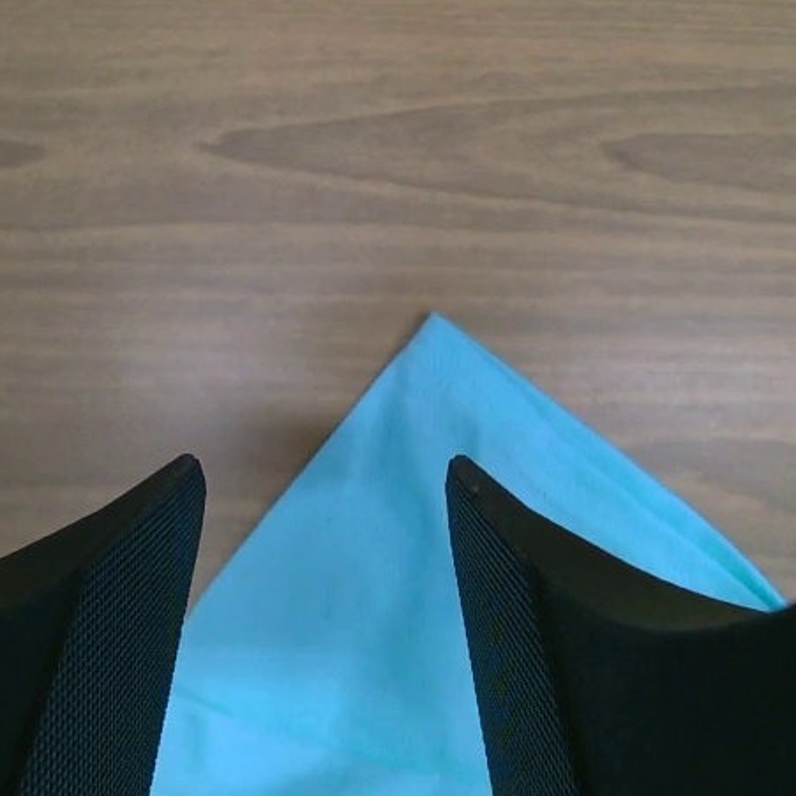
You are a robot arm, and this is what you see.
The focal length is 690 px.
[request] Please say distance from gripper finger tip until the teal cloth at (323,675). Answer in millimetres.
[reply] 97 millimetres.
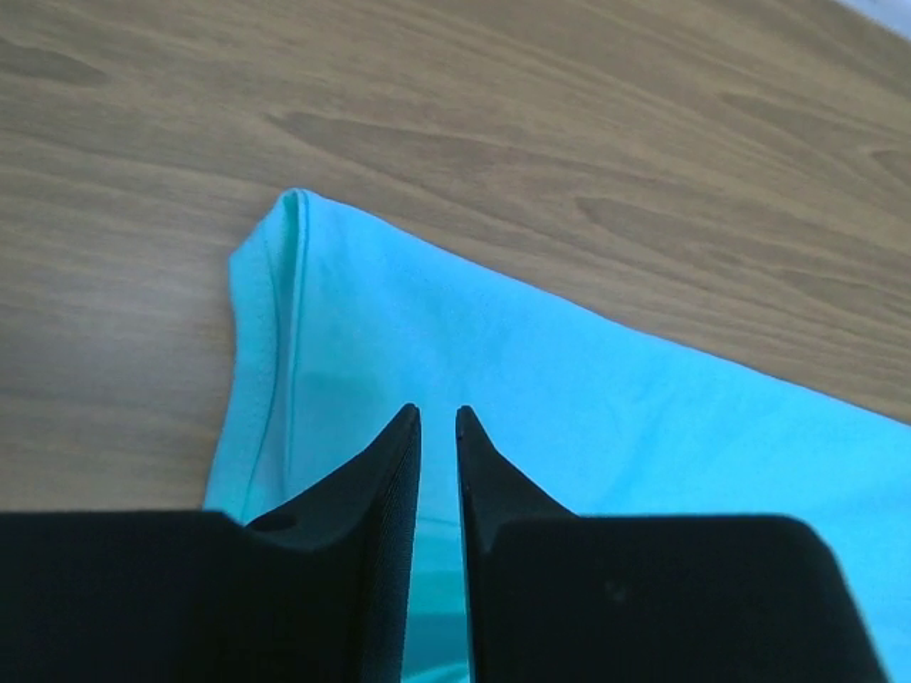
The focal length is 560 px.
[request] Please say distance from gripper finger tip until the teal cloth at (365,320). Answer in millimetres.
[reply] 60 millimetres.
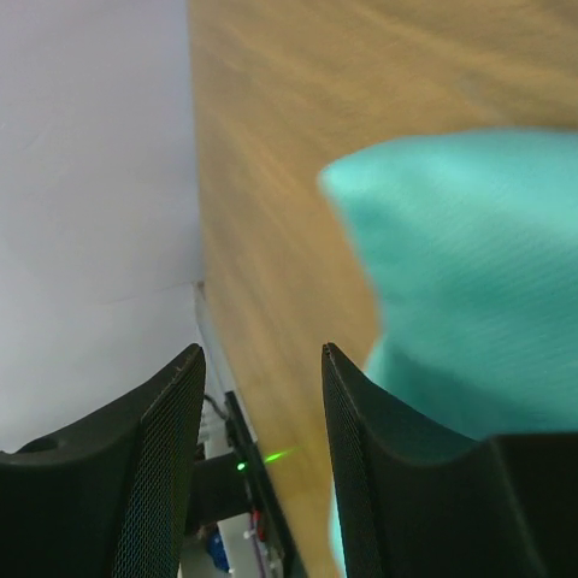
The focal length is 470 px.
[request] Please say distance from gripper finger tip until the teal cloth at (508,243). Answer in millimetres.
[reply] 84 millimetres.
